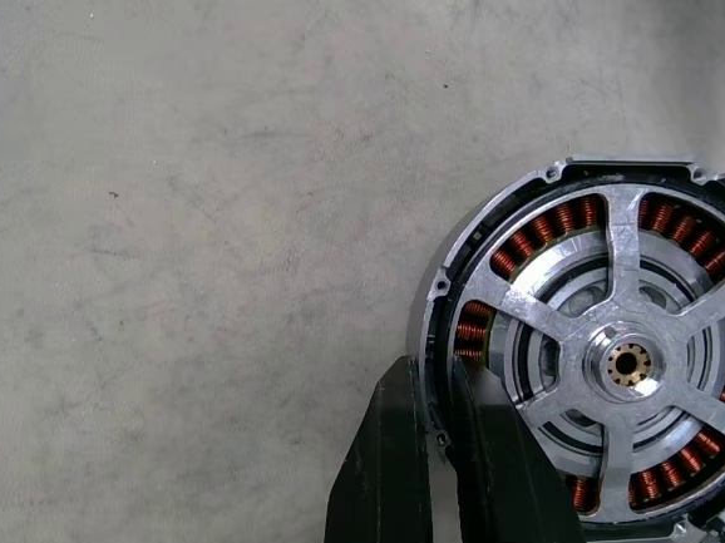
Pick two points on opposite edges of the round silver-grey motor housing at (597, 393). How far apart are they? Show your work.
True size ≈ 7.5 cm
Endpoints: (597, 159), (597, 539)
Size in the image = 539 − 159 = 380 px
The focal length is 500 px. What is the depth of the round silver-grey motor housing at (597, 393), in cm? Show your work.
Depth = focal length × true size / size in the image = 500 × 7.5 / 380 = 9.9 cm
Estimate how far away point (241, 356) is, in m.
0.11
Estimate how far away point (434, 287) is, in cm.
10.3
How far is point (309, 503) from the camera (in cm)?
11.5
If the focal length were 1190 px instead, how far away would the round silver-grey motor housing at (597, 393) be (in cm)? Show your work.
Depth = focal length × true size / size in the image = 1190 × 7.5 / 380 = 23.5 cm
